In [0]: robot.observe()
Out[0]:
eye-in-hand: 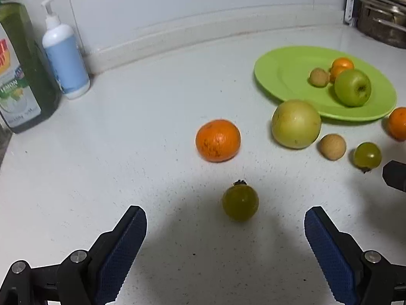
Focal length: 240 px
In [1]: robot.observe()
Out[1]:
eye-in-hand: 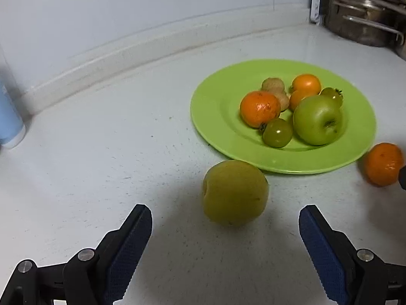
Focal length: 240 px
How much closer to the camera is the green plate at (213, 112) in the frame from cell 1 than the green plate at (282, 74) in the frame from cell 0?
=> 7.9 centimeters
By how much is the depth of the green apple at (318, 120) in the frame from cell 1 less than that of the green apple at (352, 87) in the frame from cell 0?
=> 4.8 centimeters
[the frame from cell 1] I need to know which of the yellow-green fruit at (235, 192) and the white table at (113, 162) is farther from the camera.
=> the white table
